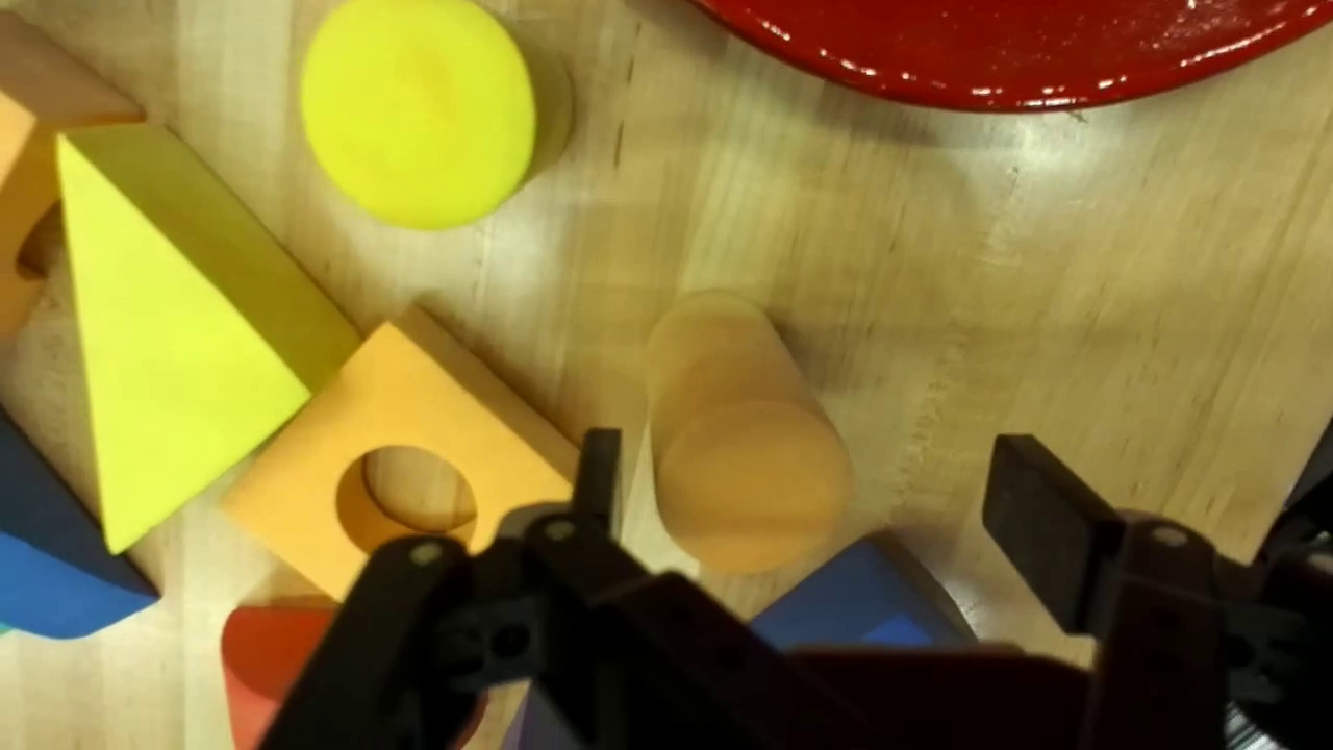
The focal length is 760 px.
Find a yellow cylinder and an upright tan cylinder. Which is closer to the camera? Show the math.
Yellow cylinder: pixel (417, 114), depth ≈ 12.2 cm
Upright tan cylinder: pixel (755, 491), depth ≈ 14.5 cm
Compare the depths: 12.2 < 14.5
Answer: yellow cylinder
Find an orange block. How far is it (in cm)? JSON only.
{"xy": [391, 401], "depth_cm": 19.6}
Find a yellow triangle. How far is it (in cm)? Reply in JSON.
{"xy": [178, 343], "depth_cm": 17.3}
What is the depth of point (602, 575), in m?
0.102
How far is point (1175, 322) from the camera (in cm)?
21.8
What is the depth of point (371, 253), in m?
0.206
